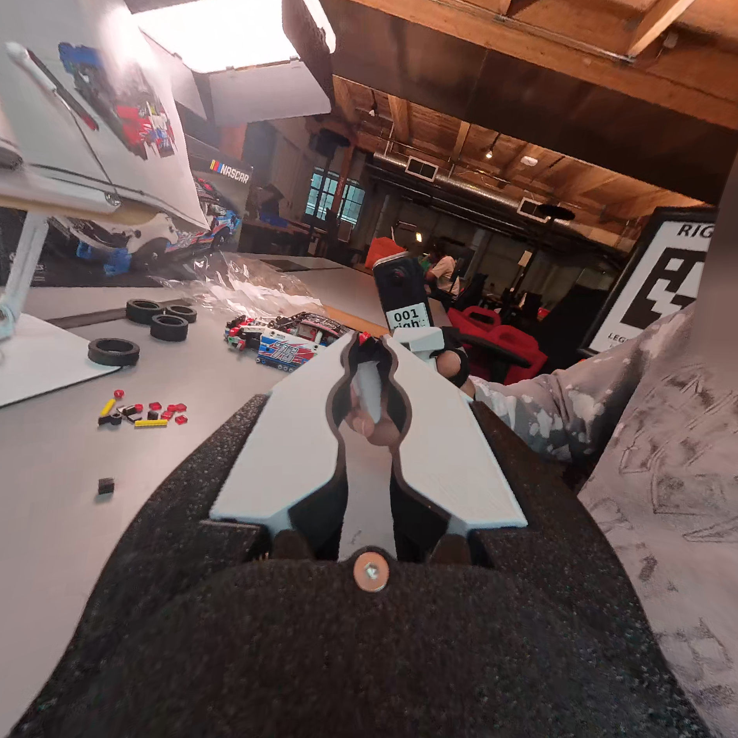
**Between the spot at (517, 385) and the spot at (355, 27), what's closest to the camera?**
the spot at (517, 385)

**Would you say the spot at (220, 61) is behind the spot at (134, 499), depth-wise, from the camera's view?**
yes

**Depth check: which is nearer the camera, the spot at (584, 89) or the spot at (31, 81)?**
the spot at (31, 81)

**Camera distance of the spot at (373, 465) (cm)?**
approximately 33.0 cm

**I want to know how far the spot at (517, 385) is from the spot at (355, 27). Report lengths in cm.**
approximately 443.2 cm

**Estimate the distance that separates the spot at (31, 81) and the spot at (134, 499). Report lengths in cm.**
approximately 30.2 cm

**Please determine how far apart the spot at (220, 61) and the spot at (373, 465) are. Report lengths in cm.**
approximately 70.7 cm

